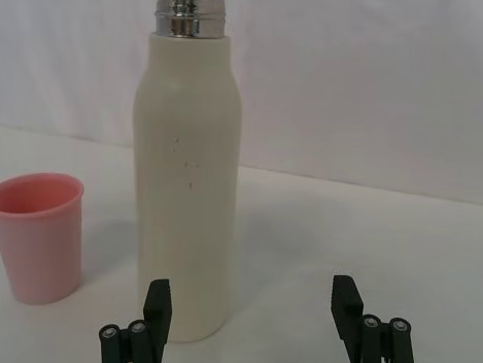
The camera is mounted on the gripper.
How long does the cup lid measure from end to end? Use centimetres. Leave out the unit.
10.1
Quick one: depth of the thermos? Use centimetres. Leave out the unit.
24.1
